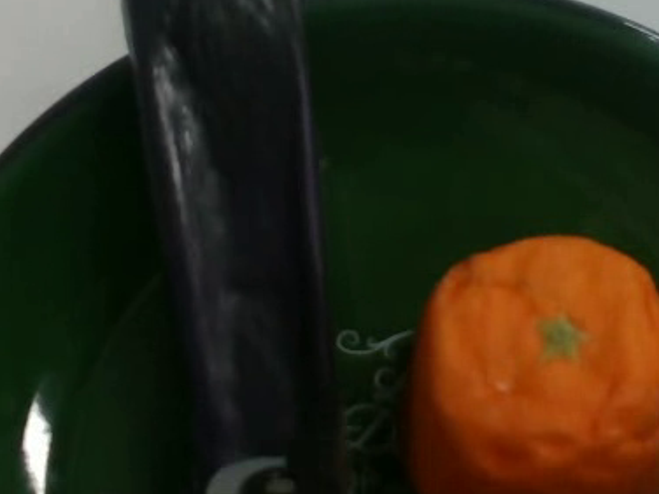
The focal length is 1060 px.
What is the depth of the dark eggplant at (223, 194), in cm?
21.7
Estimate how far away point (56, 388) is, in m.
0.24
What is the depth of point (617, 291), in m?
0.21
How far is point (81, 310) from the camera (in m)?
0.25
